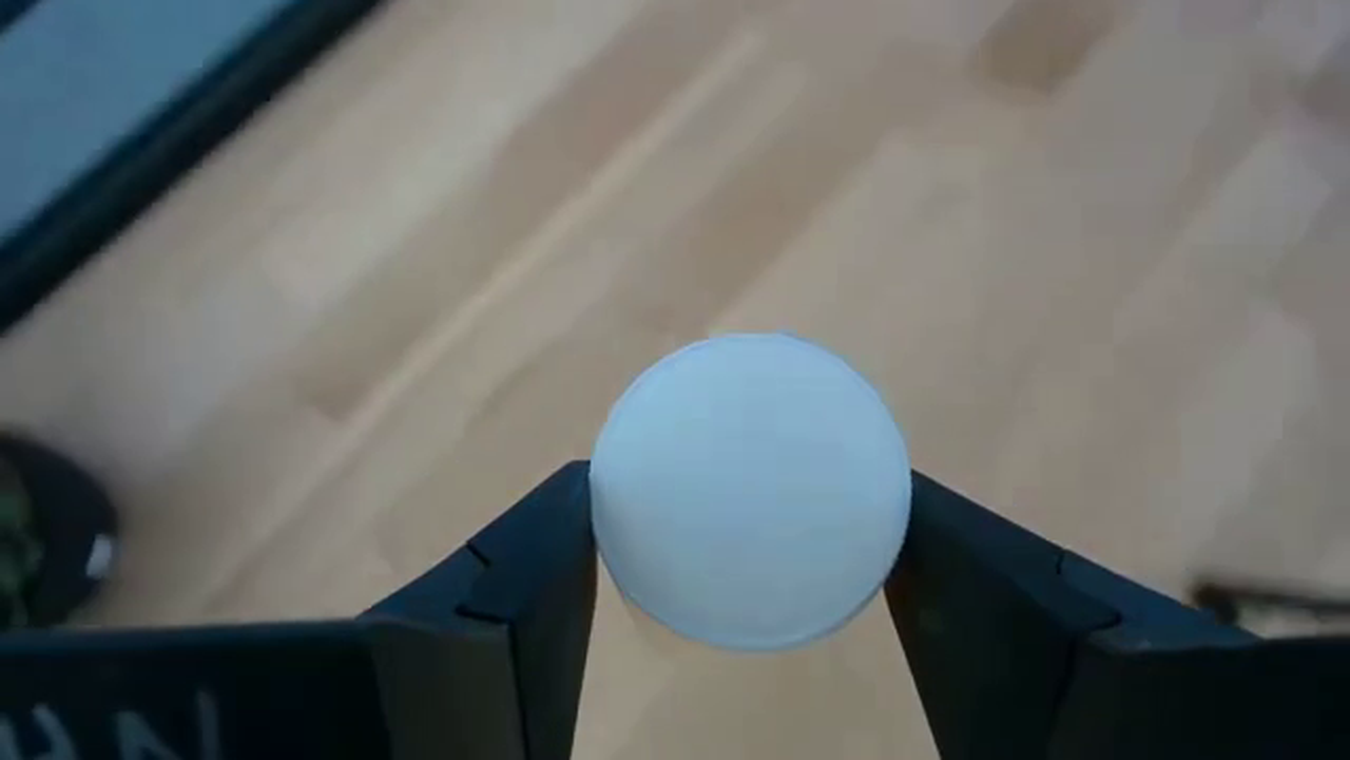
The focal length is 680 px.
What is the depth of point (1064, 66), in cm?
35.5
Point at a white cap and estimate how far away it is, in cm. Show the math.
Pixel: (751, 457)
Opposite edges: (591, 491), (910, 491)
Apparent span = 910 - 591 = 319 px
True span ≈ 4.4 cm
Depth = focal length * true span / apparent span = 680 * 4.4 / 319 = 9.4 cm
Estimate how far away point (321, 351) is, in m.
0.318
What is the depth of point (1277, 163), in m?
0.348
